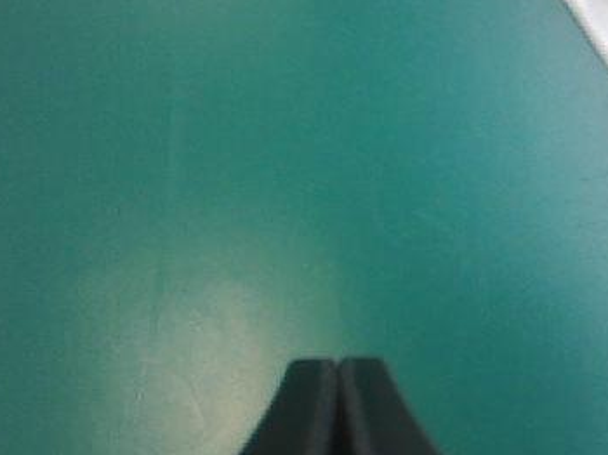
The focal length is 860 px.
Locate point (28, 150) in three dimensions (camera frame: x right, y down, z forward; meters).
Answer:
(-0.114, -0.032, 0.361)

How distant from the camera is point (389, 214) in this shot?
313 mm

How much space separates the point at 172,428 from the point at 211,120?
0.118m

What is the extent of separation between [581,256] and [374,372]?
0.652 feet

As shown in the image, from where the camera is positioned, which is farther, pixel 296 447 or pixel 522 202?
pixel 522 202

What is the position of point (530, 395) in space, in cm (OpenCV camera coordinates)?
(7.7, 5.7, 29.1)

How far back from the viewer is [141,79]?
348 millimetres

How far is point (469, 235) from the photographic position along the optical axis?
0.995ft

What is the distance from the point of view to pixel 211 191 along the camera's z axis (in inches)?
13.16

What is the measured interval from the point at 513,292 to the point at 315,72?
11.1 centimetres

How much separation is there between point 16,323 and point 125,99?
10.0 cm

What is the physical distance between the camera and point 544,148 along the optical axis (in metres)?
0.298

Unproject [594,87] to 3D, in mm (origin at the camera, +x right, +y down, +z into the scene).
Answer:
(101, -49, 295)

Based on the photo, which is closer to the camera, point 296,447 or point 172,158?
point 296,447

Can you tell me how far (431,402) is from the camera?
0.983ft

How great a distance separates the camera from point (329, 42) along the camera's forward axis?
1.069ft

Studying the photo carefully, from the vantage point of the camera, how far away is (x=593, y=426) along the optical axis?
0.932ft

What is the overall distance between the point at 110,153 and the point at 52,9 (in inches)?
2.75

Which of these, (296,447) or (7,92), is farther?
(7,92)

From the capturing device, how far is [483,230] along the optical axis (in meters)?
0.302

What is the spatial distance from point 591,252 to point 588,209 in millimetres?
15
